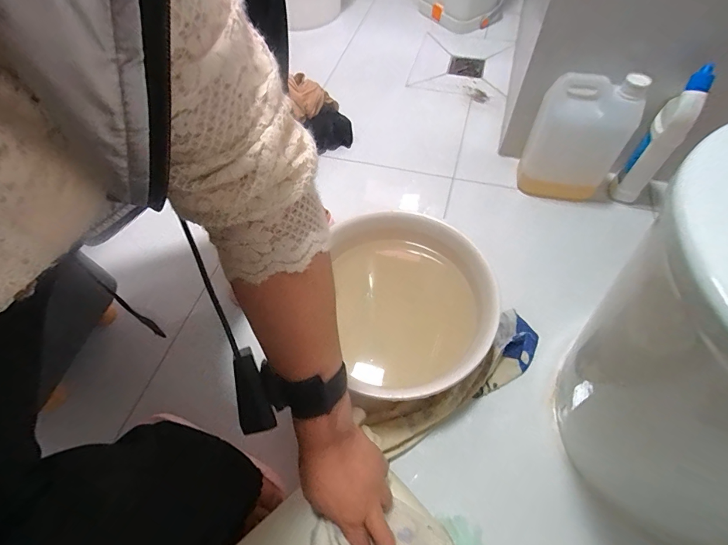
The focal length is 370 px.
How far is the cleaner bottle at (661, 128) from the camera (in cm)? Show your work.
Opposite edges: (713, 64), (619, 202)
True span ~ 30.3 cm
Span in the image = sqrt((713 - 619)**2 + (202 - 64)**2) = 167 px
Depth = focal length * true span / span in the image = 370 * 30.3 / 167 = 67.1 cm
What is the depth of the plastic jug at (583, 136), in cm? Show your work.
Opposite edges: (605, 76), (558, 199)
True span ~ 25.4 cm
Span in the image = sqrt((605 - 558)**2 + (199 - 76)**2) = 132 px
Depth = focal length * true span / span in the image = 370 * 25.4 / 132 = 71.2 cm
